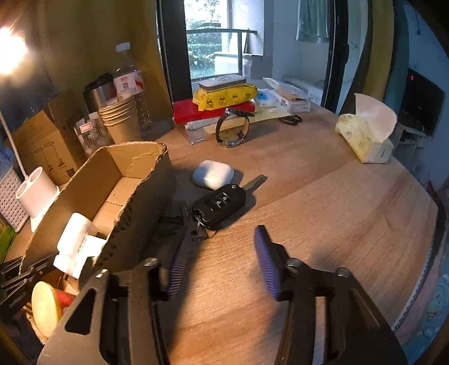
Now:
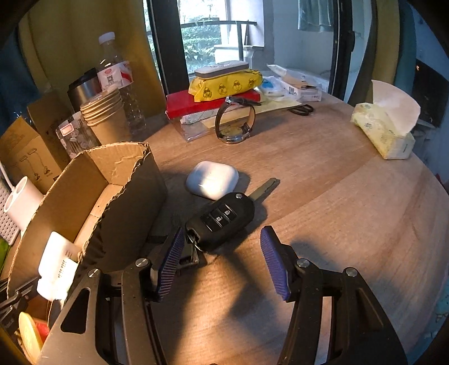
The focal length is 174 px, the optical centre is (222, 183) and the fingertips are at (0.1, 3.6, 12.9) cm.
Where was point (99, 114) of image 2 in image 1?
[116, 116]
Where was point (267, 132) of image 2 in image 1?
[259, 139]
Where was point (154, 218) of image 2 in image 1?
[165, 204]
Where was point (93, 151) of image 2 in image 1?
[113, 147]
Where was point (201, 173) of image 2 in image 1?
[205, 170]
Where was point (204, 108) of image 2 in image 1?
[206, 117]
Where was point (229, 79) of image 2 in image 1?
[228, 92]
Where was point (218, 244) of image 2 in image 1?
[217, 222]
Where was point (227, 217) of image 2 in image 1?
[225, 201]
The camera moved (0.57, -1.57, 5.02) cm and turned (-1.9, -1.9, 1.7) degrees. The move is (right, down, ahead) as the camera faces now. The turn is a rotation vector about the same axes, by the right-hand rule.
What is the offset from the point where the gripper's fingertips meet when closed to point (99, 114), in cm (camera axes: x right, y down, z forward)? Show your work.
In image 1: (116, 116)
Lens distortion: too large to triangulate
Estimated depth ≈ 19.5 cm
Right of the camera ≈ -18.2 cm
Down from the camera ≈ -10.4 cm
Offset = (right, down, depth) − fingertips = (-18.2, -10.4, 19.5) − (0.1, 3.6, 12.9) = (-18.3, -14.0, 6.6) cm
Between the fingers? no
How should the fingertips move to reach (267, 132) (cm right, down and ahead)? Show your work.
In image 1: (259, 139)
Lens distortion: small
Without the rotation = (259, 139) rotated by (1.9, 1.9, -1.7) degrees = (264, 131)
Disparity in x = 264 − 267 = -3 px, too small to triangulate
Estimated depth ≈ 26.3 cm
Right of the camera ≈ 7.3 cm
Down from the camera ≈ -8.2 cm
Offset = (right, down, depth) − fingertips = (7.3, -8.2, 26.3) − (0.1, 3.6, 12.9) = (7.2, -11.8, 13.4) cm
Between the fingers? no
